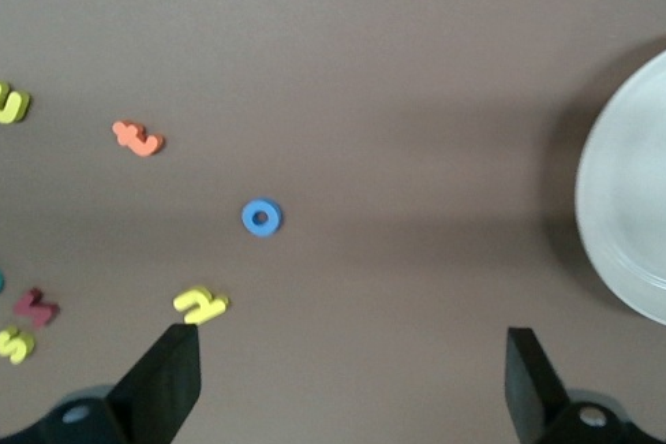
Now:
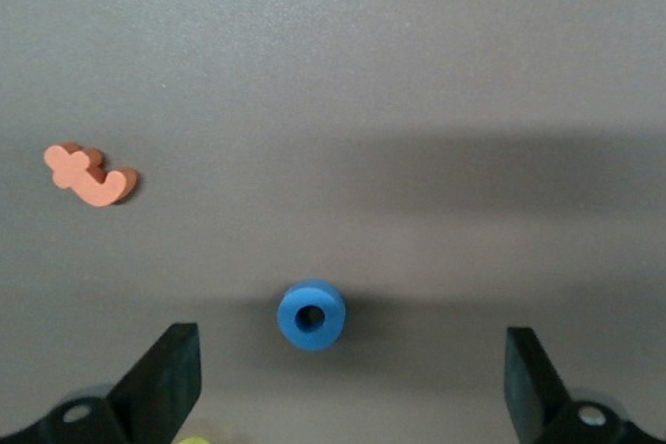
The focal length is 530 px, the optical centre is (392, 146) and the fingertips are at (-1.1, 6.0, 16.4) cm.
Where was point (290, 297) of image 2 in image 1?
[249, 205]
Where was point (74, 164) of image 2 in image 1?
[129, 132]
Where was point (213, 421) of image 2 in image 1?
[208, 276]
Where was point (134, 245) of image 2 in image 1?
[162, 177]
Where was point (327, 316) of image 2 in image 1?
[269, 218]
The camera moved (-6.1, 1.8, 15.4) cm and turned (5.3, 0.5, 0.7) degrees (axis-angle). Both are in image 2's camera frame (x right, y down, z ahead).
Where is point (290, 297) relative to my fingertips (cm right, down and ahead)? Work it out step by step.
In image 1: (249, 205)
Lens distortion: small
Without the rotation = (249, 205) rotated by (-5.3, -0.5, -0.7) degrees = (243, 257)
Parallax in x = 243 − 290 = -47 px
Pixels from centre = 243 − 392 = -149 px
Depth = (focal length × move right − pixels from centre × move ahead) ÷ parallax = (530 × (-6.1) − (-149) × 15.4) ÷ (-47) = (-3233 − (-2294.6)) ÷ (-47) = -938.4 ÷ (-47) = 20.0 cm
Right of the camera = (x − centre x) × depth ÷ focal length = (290 − 392) × 20.0 ÷ 530 = -3.8 cm
Down from the camera = (y − centre y) × depth ÷ focal length = (297 − 146) × 20.0 ÷ 530 = 5.7 cm
From the fingertips = (right, down, depth) − fingertips = (-3.8, 5.7, 20.0) − (-1.1, 6.0, 16.4) = (-2.7, -0.3, 3.6) cm
Would closing now pinch that exact spot? no
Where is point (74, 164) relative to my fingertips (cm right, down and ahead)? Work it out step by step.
In image 1: (129, 132)
Lens distortion: small
Without the rotation = (129, 132) rotated by (-5.3, -0.5, -0.7) degrees = (123, 184)
Parallax in x = 123 − 74 = 49 px
Pixels from centre = 123 − 392 = -269 px
Depth = (focal length × move right − pixels from centre × move ahead) ÷ parallax = (530 × (-6.1) − (-269) × 15.4) ÷ 49 = (-3233 − (-4142.6)) ÷ 49 = 909.6 ÷ 49 = 18.6 cm
Right of the camera = (x − centre x) × depth ÷ focal length = (74 − 392) × 18.6 ÷ 530 = -11.2 cm
Down from the camera = (y − centre y) × depth ÷ focal length = (164 − 146) × 18.6 ÷ 530 = 0.6 cm
From the fingertips = (right, down, depth) − fingertips = (-11.2, 0.6, 18.6) − (-1.1, 6.0, 16.4) = (-10.1, -5.4, 2.2) cm
Would closing now pinch that exact spot? no
